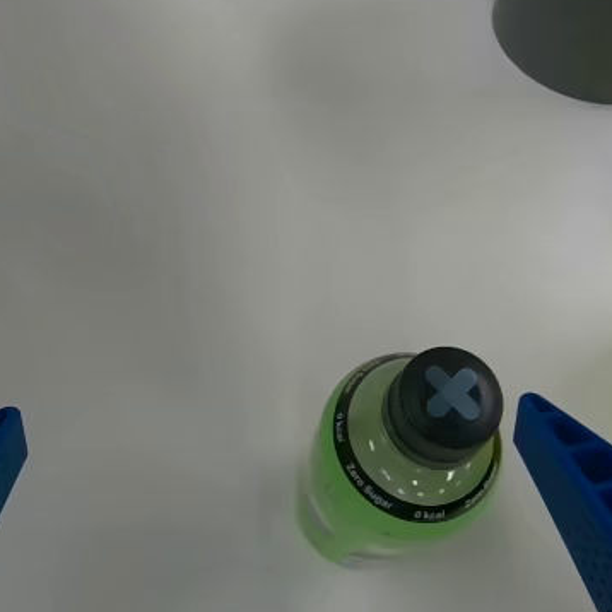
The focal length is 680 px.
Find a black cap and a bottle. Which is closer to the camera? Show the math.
Black cap: at (443, 404), depth ≈ 18.4 cm
Bottle: at (392, 453), depth ≈ 20.5 cm
Compare the depths: 18.4 < 20.5
Closer to the camera: black cap
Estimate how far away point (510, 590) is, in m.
0.345
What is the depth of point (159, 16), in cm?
54.6
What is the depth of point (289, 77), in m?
0.518
